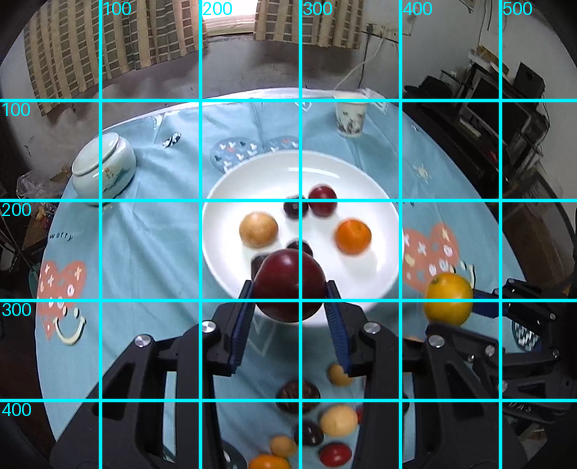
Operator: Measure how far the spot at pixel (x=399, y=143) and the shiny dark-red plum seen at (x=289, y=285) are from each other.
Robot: ~45.8 cm
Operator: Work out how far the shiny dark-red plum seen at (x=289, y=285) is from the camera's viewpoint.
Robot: ~10.3 cm
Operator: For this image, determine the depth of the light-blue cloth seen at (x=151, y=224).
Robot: ~27.6 cm
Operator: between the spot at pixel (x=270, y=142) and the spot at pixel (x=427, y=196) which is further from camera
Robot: the spot at pixel (x=270, y=142)
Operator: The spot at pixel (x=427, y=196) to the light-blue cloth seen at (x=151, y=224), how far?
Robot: ~45.3 cm
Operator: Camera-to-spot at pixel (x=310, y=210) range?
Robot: ~30.3 cm
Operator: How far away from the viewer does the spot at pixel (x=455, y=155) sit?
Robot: ~79.8 cm
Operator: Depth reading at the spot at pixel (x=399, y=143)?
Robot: ~42.2 cm
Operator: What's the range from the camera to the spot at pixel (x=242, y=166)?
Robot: ~30.5 cm
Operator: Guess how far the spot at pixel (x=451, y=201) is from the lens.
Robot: ~33.7 cm
